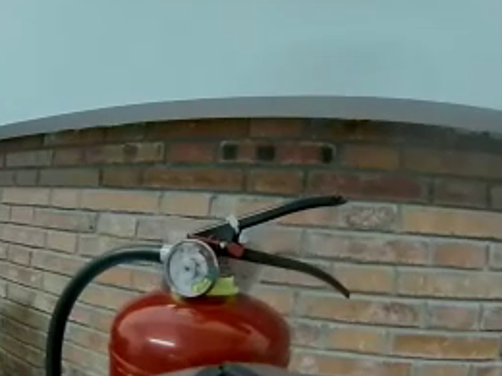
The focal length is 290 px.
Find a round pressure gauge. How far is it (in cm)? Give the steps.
Position in the image: (190, 263)
Edges: (191, 240), (191, 297)
Size in the image = 297 − 240 = 57 px
True size ≈ 3.7 cm
Distance = focal length × true size / size in the image = 290 × 3.7 / 57 = 18.8 cm
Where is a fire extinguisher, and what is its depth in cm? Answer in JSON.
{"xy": [197, 321], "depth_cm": 17.0}
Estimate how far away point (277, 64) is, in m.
0.431
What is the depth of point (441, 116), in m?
0.403
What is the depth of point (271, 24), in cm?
43.3
